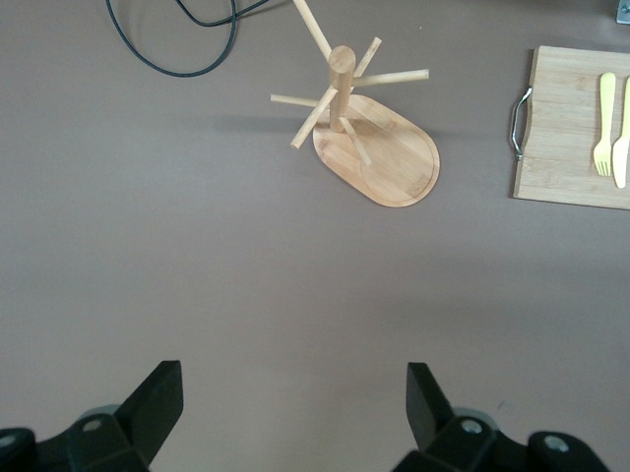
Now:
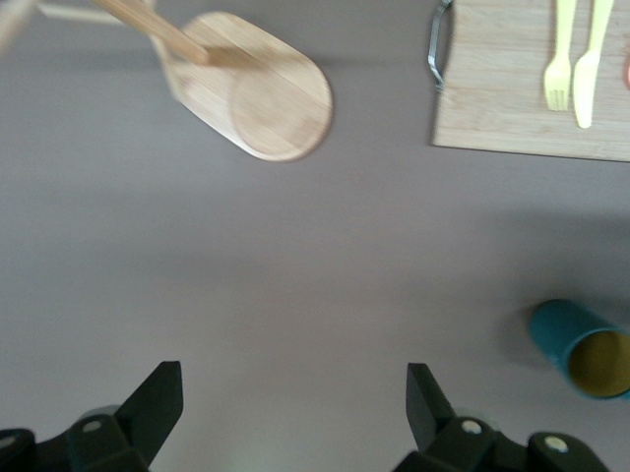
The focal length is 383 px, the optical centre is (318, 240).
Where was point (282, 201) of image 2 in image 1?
[395, 237]
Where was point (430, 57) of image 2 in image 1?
[513, 135]
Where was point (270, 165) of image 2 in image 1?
[388, 209]
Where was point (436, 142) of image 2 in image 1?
[517, 195]
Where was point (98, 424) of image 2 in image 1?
on the gripper
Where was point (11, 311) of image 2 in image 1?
[140, 333]
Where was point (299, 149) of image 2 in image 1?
[413, 198]
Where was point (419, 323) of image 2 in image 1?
[501, 333]
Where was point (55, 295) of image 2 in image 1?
[185, 318]
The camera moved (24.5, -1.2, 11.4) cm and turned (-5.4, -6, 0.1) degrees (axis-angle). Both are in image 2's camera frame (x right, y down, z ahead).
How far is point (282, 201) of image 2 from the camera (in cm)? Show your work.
Match in image 1: (395, 237)
Lens distortion: small
Corrected for the turn = (395, 237) rotated by (5.4, 6, -0.1) degrees = (438, 200)
Disparity in x = 438 − 282 = 156 px
Pixels from centre = 438 − 318 = 120 px
Depth = (focal length × move right − pixels from centre × move ahead) / disparity = (383 × 24.5 − 120 × 11.4) / 156 = (9383.5 − 1368) / 156 = 8015.5 / 156 = 51.4 cm
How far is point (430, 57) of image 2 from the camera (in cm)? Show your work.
Match in image 1: (513, 135)
Lens distortion: small
Corrected for the turn = (513, 135) rotated by (5.4, 6, -0.1) degrees = (574, 86)
Disparity in x = 574 − 430 = 144 px
Pixels from centre = 574 − 318 = 256 px
Depth = (focal length × move right − pixels from centre × move ahead) / disparity = (383 × 24.5 − 256 × 11.4) / 144 = (9383.5 − 2918.4) / 144 = 6465.1 / 144 = 44.9 cm
